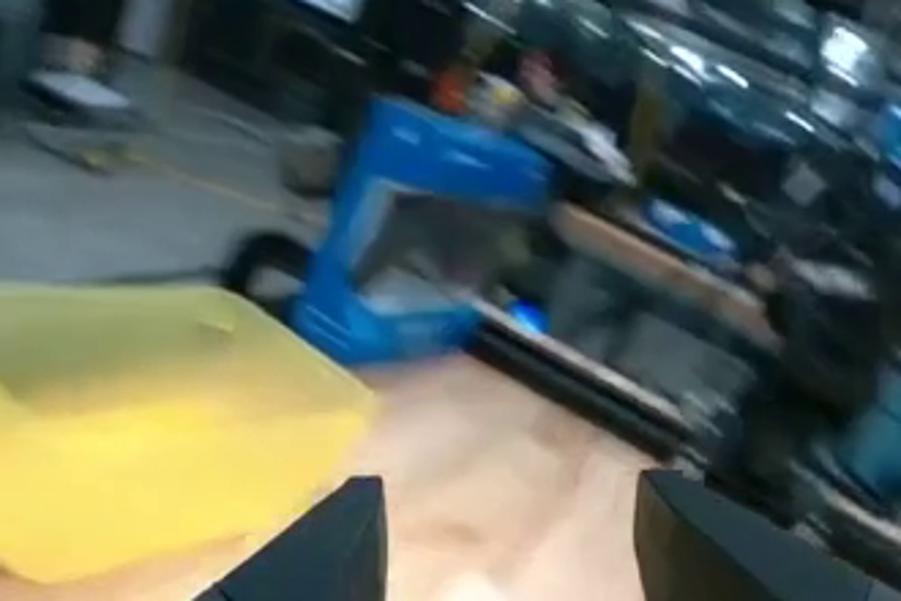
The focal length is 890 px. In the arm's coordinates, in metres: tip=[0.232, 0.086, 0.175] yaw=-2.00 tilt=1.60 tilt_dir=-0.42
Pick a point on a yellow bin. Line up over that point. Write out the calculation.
Yellow bin: at (206, 443)
Going straight down, the gripper lands: below the picture
Gap right in the picture: about -0.053 m
Gap up in the picture: about 0.224 m
Picture right, in the arm's axes = (cos(yaw), sin(yaw)) = (cos(-2.00), sin(-2.00)) = (-0.416, -0.909)
Picture up, in the arm's axes = (-sin(yaw), cos(yaw)) = (0.909, -0.416)
Move = gap right * picture right + gap up * picture up = -0.053 * (-0.416, -0.909) + 0.224 * (0.909, -0.416) = (0.226, -0.045) m
New position = tip + move = (0.232, 0.086) + (0.226, -0.045) = (0.458, 0.041) m
Length of the move = sqrt(0.226^2 + (-0.045)^2) = 0.230 m
Lined up already (within 0.02 m)? 0.230 >= 0.02, so no
